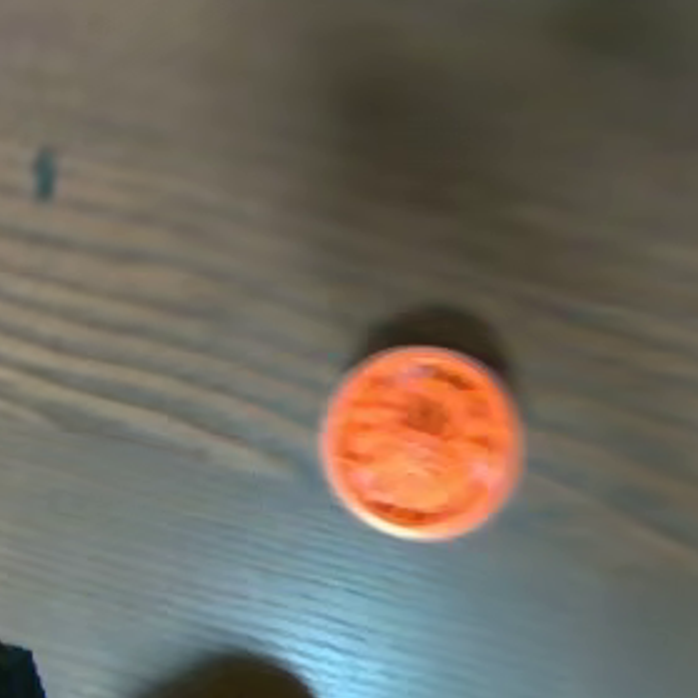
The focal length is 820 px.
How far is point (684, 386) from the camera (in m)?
0.240
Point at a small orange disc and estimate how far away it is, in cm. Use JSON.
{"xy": [421, 441], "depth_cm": 21.8}
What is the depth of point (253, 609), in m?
0.247
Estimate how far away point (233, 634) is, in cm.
24.7
